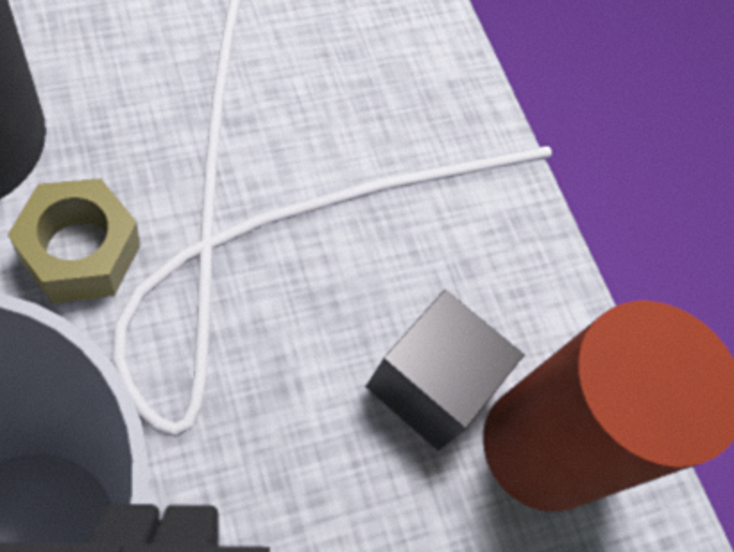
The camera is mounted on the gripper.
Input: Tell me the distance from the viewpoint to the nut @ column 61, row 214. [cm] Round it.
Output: roughly 29 centimetres
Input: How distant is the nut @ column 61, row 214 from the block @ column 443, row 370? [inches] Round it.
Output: roughly 6 inches
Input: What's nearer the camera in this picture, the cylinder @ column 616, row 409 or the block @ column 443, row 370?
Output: the cylinder
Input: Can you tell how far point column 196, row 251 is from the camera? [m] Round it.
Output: roughly 0.30 metres
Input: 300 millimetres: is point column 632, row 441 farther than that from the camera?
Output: nope
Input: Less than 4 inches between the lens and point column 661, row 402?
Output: nope
